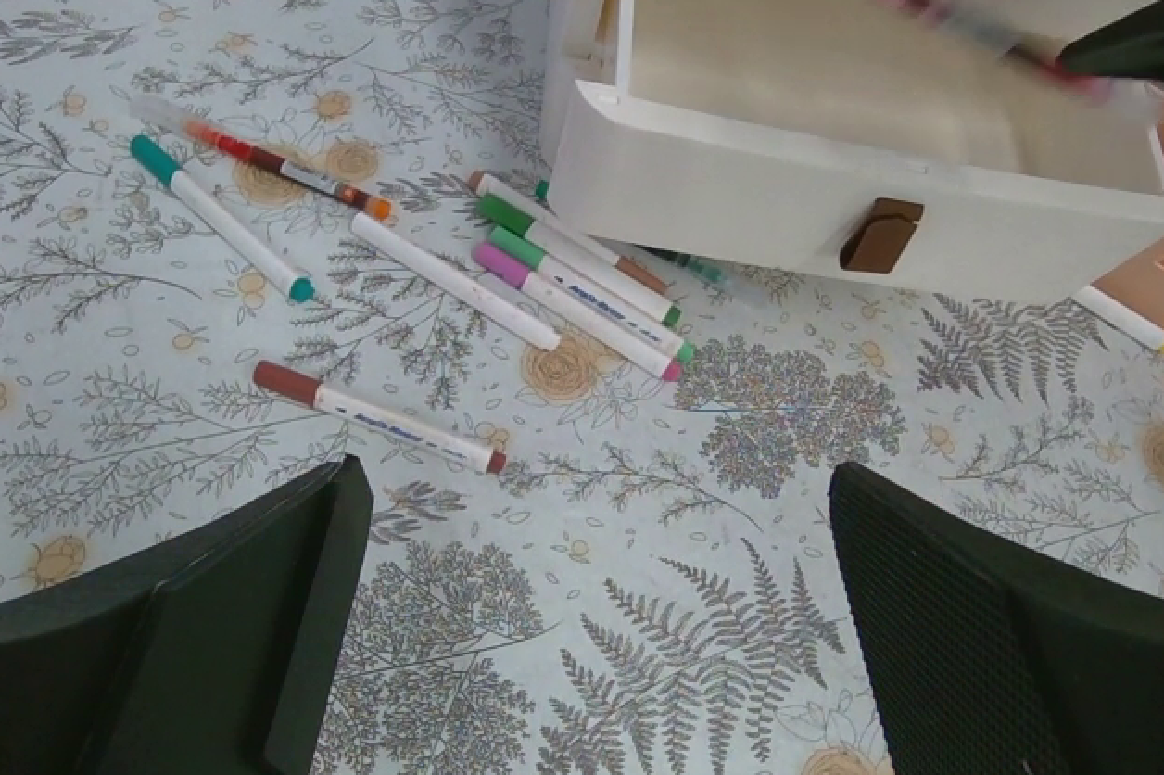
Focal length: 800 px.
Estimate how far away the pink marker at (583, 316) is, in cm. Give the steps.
True span: about 12.3 cm
Opposite edges: (477, 250), (678, 376)
Span in pixels = sqrt((678 - 477)^2 + (376 - 250)^2) = 237 px
Distance from the camera = focal length * true span / span in pixels = 800 * 12.3 / 237 = 41.5 cm
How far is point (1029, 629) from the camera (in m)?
0.078
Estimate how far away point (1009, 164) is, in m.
0.410
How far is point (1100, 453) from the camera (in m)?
0.456
